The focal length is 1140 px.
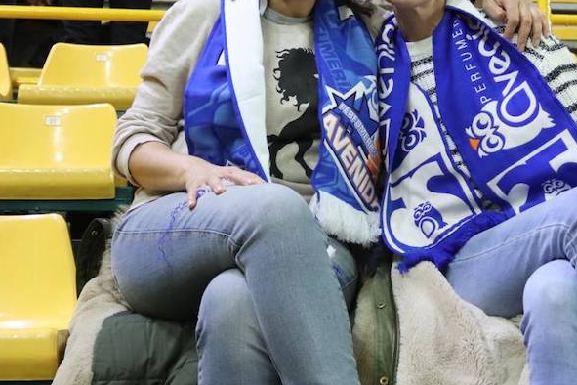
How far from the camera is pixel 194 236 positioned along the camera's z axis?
1.48 metres

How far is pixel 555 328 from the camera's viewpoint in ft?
4.56

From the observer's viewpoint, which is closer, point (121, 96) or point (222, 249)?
point (222, 249)

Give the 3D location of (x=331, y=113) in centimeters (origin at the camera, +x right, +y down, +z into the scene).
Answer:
(6, -12, 167)

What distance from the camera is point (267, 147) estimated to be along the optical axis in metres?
1.65

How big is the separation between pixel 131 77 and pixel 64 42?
0.51 m

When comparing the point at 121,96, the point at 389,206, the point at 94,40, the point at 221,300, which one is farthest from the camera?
the point at 94,40

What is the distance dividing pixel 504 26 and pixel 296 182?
1.35ft

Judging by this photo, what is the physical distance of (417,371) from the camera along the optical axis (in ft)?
4.91

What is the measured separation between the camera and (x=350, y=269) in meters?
1.62

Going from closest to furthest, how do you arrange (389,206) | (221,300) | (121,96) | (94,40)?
1. (221,300)
2. (389,206)
3. (121,96)
4. (94,40)

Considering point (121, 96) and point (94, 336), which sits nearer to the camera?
point (94, 336)

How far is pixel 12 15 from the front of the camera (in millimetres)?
3287

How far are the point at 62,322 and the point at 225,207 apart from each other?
600 millimetres

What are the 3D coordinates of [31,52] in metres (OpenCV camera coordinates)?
(-0.90, -0.49, 4.04)

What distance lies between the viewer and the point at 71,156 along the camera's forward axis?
8.64 ft

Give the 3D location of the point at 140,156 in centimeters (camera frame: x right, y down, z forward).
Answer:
(-21, -5, 163)

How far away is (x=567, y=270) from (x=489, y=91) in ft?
1.23

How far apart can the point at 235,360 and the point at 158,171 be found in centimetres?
33

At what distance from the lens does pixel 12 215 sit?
2.28m

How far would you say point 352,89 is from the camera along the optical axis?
1.69m

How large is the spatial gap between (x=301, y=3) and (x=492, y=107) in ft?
1.14

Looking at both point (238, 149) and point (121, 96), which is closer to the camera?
point (238, 149)
